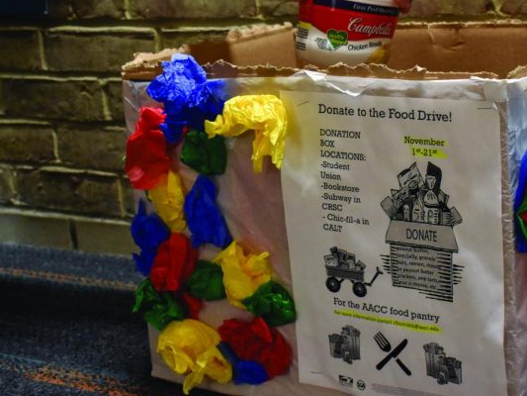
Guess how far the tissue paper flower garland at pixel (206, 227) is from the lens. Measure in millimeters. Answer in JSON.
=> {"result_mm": 1323}
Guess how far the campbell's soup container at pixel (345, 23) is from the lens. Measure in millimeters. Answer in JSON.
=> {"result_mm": 1296}
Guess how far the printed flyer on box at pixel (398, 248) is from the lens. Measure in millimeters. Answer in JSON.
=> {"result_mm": 1233}
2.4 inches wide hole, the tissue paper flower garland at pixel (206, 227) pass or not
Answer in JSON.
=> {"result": false}
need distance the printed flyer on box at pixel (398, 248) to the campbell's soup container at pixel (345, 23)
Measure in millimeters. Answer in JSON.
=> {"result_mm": 221}
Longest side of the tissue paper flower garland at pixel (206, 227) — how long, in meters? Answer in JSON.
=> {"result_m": 0.317}
